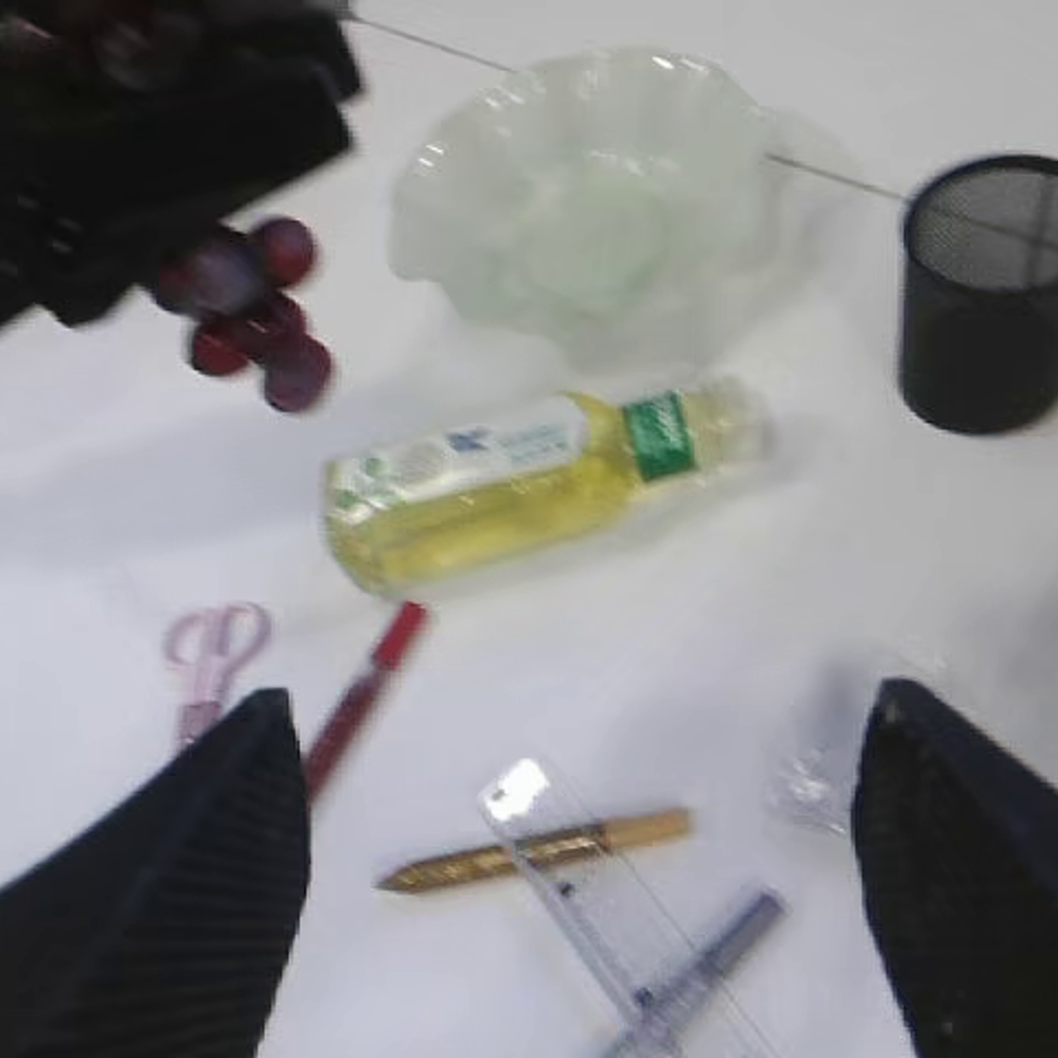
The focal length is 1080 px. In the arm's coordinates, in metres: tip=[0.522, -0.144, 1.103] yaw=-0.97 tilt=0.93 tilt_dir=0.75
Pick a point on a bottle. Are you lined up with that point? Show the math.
Bottle: pixel (452, 501)
Where the gripper would land if it went straight down: (742, 962)
Offset right in the image ≈ -0.115 m
Offset up in the image ≈ 0.198 m
Image right, in the arm's axes = (cos(yaw), sin(yaw)) = (cos(-0.97), sin(-0.97)) = (0.565, -0.825)
Image up, in the arm's axes = (-sin(yaw), cos(yaw)) = (0.825, 0.565)
Move = offset right * image right + offset up * image up = -0.115 * (0.565, -0.825) + 0.198 * (0.825, 0.565) = (0.098, 0.207) m
New position = tip + move = (0.522, -0.144) + (0.098, 0.207) = (0.620, 0.063) m
Distance to move = sqrt(0.098^2 + 0.207^2) = 0.229 m
Lined up (within 0.02 m)? 0.229 >= 0.02, so no
